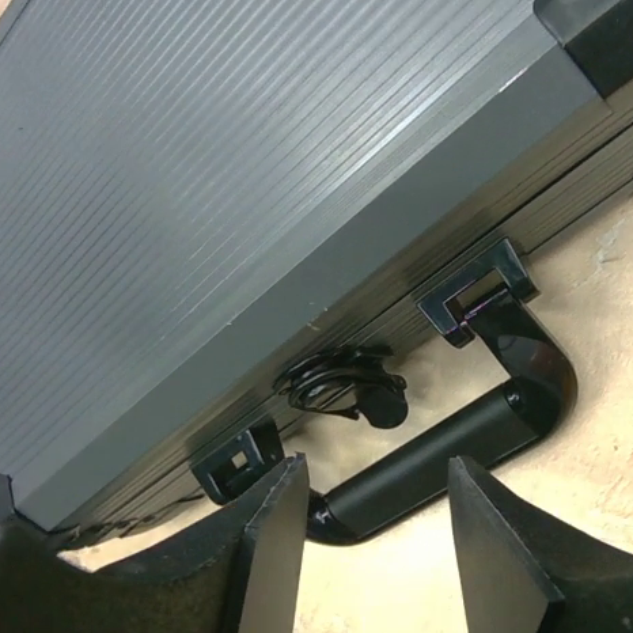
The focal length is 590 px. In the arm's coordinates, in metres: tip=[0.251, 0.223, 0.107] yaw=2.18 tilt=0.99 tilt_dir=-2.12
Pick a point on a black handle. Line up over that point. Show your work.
Black handle: pixel (514, 414)
Spot straight below the gripper: (508, 441)
Gap right in the picture ≈ 0.010 m
Gap up in the picture ≈ 0.010 m
Picture right, in the arm's axes = (cos(yaw), sin(yaw)) = (cos(2.18), sin(2.18)) = (-0.572, 0.820)
Picture up, in the arm's axes = (-sin(yaw), cos(yaw)) = (-0.820, -0.572)
Move = gap right · picture right + gap up · picture up = 0.010 · (-0.572, 0.820) + 0.010 · (-0.820, -0.572) = (-0.014, 0.002) m
Target = tip + move = (0.251, 0.223) + (-0.014, 0.002) = (0.237, 0.225) m
Length of the move = √((-0.014)² + 0.002²) = 0.014 m
Lined up already (within 0.02 m)? 0.014 < 0.02, so yes
